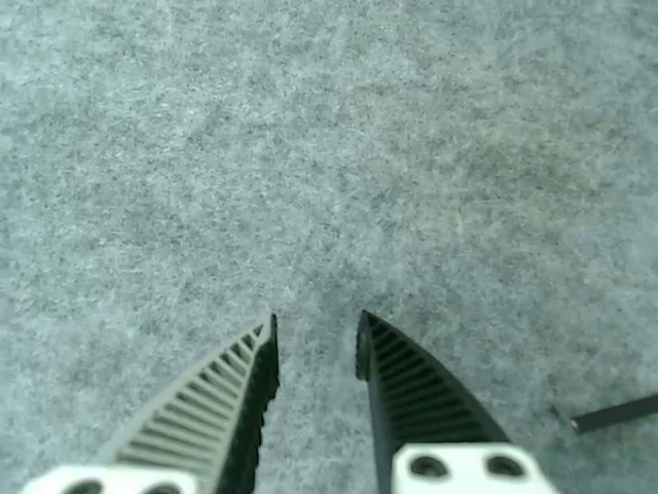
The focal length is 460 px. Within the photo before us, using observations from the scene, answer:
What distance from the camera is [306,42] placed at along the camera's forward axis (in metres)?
0.18

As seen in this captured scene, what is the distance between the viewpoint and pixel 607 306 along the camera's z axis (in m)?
0.17

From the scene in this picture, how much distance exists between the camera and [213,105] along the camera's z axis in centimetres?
17.6

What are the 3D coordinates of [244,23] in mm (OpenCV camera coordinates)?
(-32, -87, 183)

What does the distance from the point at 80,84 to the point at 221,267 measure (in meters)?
0.09

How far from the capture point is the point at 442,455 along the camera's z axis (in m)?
0.07

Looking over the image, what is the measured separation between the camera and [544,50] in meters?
0.18

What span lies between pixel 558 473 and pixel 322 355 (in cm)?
8.8

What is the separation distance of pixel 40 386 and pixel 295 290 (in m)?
0.09

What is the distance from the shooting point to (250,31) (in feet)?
0.60

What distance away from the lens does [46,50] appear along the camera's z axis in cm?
17.9

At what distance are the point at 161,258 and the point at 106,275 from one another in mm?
20

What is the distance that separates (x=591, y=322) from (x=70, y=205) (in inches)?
7.53

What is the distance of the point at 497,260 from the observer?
0.17 m

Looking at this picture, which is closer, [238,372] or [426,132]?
[238,372]

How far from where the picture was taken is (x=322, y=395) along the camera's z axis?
0.525 ft

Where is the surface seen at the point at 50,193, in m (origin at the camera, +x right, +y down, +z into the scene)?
(-0.101, -0.019, 0.171)

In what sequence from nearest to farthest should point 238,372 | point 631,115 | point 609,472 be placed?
1. point 238,372
2. point 609,472
3. point 631,115

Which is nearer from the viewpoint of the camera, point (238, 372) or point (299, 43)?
point (238, 372)

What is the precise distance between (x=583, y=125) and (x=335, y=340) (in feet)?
0.41

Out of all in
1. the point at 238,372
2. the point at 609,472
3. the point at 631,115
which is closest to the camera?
the point at 238,372

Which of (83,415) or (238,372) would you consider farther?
(83,415)

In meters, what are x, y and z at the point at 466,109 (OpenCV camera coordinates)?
(0.053, -0.052, 0.177)
